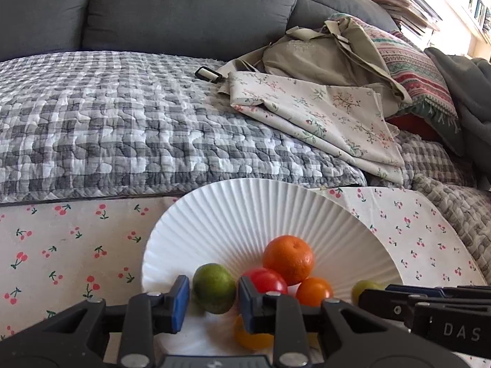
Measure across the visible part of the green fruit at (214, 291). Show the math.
Real span ≈ 3.0 cm
Edges: (214, 263), (214, 313)
Span in the image = 313 − 263 = 50 px
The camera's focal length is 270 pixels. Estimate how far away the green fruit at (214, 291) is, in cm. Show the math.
Distance = focal length × real span / span in the image = 270 × 3.0 / 50 = 16.2 cm
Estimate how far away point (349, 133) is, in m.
0.398
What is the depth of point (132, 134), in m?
0.270
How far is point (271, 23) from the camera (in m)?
0.597
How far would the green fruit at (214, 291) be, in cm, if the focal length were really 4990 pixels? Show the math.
Distance = focal length × real span / span in the image = 4990 × 3.0 / 50 = 299.4 cm
